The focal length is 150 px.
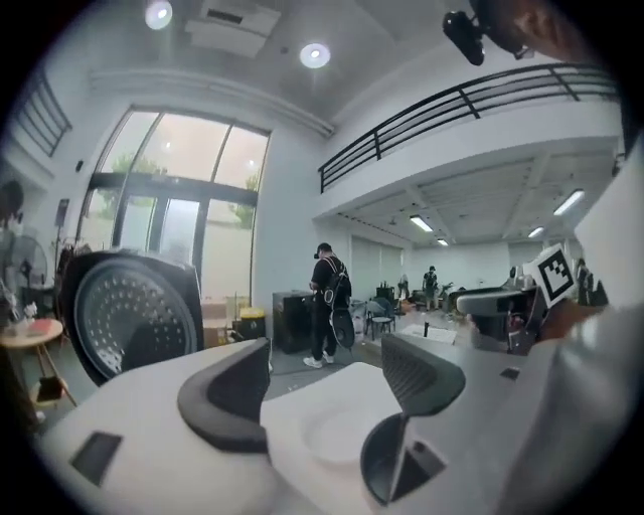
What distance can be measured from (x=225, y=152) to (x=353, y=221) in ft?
11.10

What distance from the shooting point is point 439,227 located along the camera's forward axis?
11.907 ft

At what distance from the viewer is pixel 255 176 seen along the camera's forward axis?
273.1cm

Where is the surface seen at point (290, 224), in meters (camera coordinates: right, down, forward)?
(-0.686, -0.703, 2.908)

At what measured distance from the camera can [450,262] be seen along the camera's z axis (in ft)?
14.72

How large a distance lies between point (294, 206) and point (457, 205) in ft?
10.77

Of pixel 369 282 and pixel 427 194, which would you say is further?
pixel 369 282

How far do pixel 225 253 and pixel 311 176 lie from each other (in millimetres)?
2456

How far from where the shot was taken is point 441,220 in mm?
3046

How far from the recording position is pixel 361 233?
13.466ft

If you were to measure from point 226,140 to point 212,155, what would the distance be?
1.616 feet

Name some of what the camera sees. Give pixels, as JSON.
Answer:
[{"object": "tray", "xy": [331, 433]}]

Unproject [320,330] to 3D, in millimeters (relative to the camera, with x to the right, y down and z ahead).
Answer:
(-53, 822, 1678)

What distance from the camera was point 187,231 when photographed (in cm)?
203.0

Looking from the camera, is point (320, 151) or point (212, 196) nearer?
point (212, 196)

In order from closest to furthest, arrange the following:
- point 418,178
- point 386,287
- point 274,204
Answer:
point 418,178
point 274,204
point 386,287

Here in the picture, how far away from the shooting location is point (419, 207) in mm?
2718

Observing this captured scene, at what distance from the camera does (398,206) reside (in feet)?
9.27
